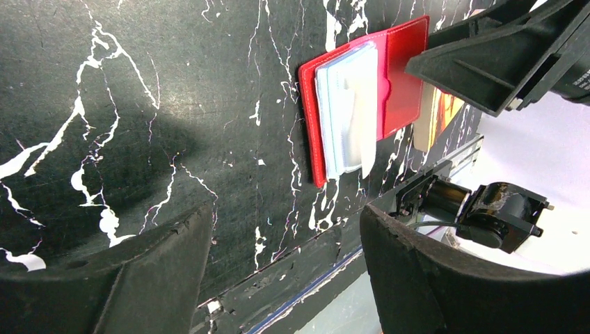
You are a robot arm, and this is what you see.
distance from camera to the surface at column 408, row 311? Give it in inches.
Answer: I'd estimate 3.4 inches.
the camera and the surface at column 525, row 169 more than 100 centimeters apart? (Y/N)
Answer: N
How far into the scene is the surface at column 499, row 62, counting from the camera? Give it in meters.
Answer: 0.223 meters or so.
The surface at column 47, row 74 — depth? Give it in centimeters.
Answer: It's 11.2 centimeters away.
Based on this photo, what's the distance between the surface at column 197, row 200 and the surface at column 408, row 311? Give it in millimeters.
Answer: ~132 millimeters
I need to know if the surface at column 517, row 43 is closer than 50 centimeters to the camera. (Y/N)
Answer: Y
